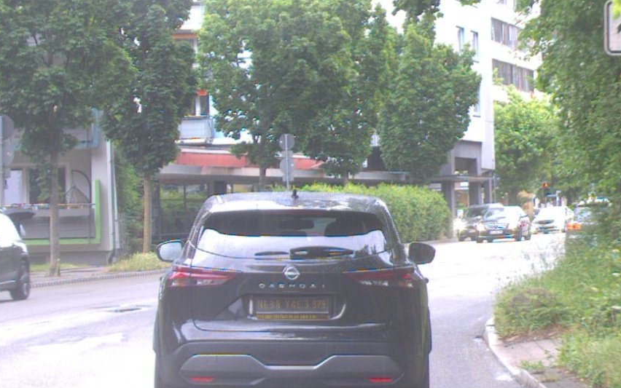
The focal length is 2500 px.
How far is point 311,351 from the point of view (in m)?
15.4

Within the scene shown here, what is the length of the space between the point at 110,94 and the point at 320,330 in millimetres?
47961

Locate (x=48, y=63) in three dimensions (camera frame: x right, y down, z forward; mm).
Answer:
(-6298, -3125, 60488)

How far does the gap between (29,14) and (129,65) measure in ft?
10.9

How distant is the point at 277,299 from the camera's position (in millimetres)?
15517

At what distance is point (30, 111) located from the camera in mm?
61038

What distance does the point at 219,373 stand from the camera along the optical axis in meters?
15.4

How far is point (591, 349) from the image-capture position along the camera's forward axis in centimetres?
2145

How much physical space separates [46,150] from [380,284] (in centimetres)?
4649

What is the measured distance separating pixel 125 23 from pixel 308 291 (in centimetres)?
4781

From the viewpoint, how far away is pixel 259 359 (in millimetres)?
15489

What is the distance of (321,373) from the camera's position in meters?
15.4

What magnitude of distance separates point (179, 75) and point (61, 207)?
8.19 metres

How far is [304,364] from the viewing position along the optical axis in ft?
50.5

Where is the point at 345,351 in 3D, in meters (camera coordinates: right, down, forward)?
(0.22, 0.97, 15.46)

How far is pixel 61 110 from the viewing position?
60.8 metres

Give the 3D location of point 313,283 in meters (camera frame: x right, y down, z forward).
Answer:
(0.01, 0.55, 15.46)
